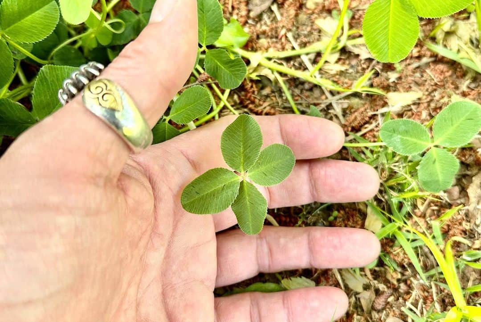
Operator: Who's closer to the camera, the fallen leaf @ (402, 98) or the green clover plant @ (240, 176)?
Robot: The green clover plant
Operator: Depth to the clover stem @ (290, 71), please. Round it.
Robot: 31 cm
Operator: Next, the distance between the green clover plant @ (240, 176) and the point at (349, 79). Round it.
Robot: 9 cm
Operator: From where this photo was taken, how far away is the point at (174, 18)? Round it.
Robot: 22 cm
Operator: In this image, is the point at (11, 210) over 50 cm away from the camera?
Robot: No
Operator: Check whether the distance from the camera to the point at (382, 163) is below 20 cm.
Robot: No
